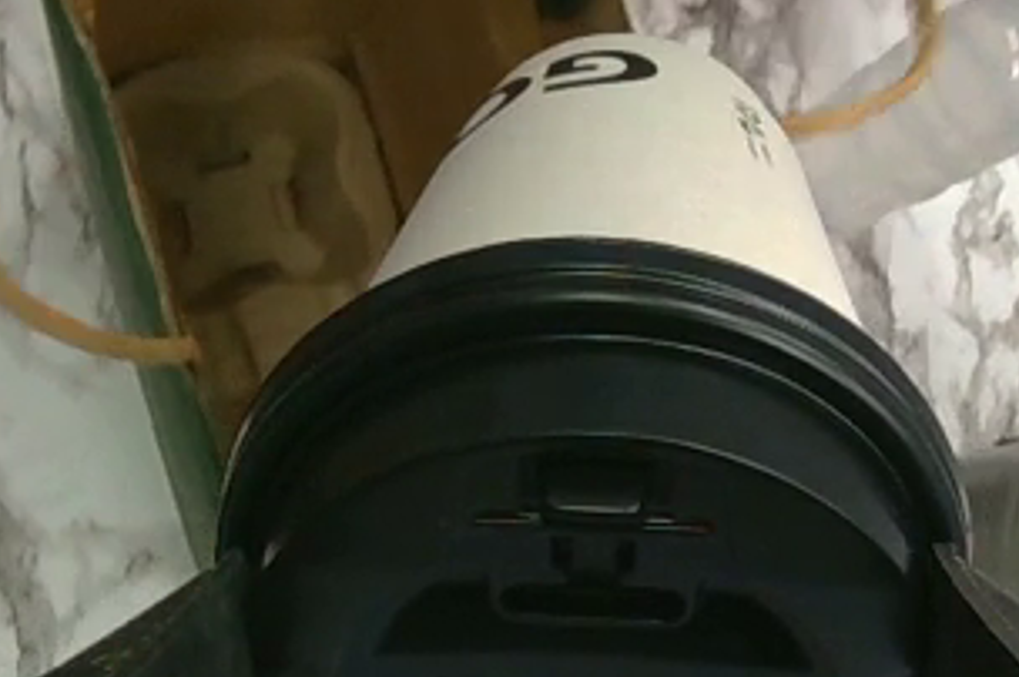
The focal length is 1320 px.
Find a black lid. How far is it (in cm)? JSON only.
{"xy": [588, 511], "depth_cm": 13.0}
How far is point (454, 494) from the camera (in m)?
0.13
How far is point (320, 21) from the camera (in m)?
0.47
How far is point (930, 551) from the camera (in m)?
0.14
